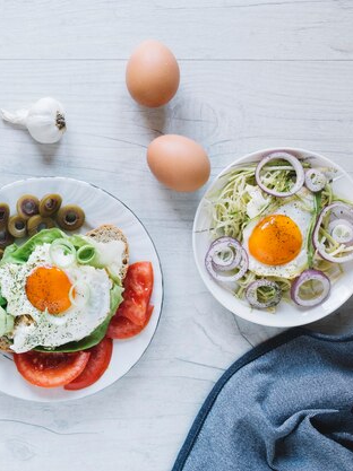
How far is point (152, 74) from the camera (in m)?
0.841
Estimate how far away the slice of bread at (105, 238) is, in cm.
86.9
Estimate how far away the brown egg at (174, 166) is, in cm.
84.2
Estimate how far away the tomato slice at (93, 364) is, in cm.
87.4
